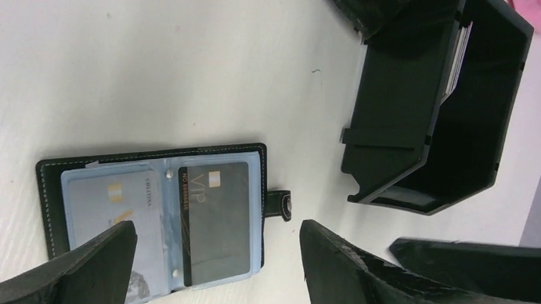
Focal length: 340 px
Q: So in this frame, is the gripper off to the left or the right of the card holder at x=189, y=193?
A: right
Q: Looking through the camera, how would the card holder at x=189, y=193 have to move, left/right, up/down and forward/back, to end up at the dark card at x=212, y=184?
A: 1.5 cm right; 0.6 cm up; 0.7 cm forward
